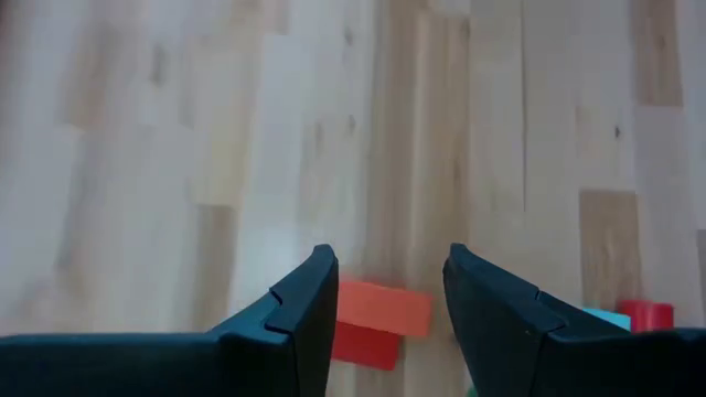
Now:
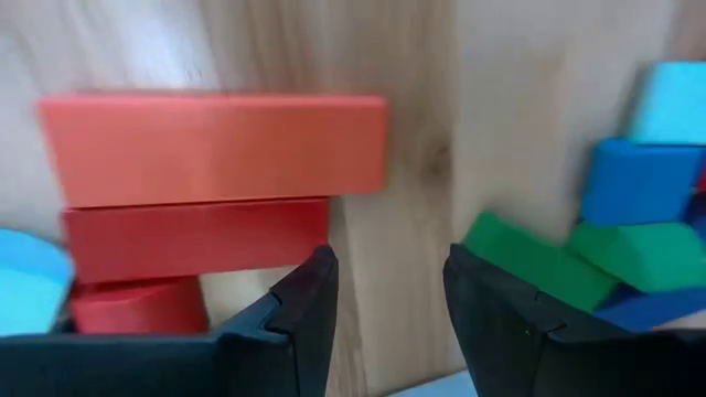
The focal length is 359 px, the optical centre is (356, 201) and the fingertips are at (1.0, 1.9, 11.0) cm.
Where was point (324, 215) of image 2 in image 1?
[395, 352]
